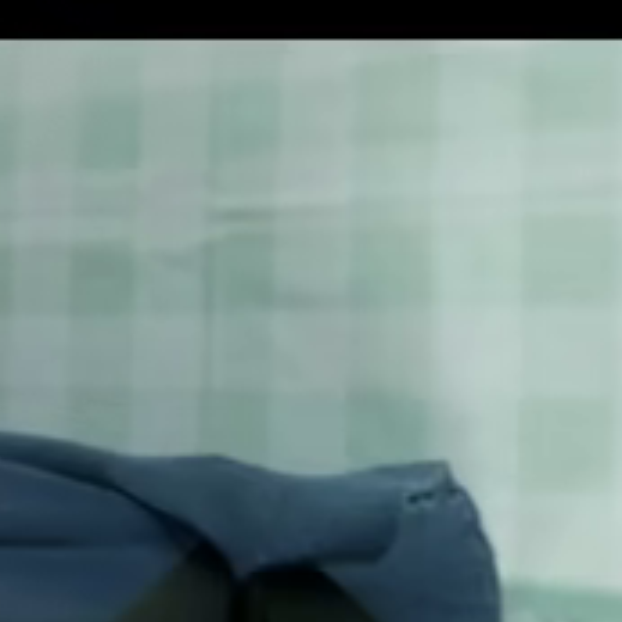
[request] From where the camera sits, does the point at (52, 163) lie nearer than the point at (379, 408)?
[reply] nope
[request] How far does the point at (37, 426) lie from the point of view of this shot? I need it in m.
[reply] 0.448 meters
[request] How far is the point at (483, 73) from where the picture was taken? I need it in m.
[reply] 0.412 meters
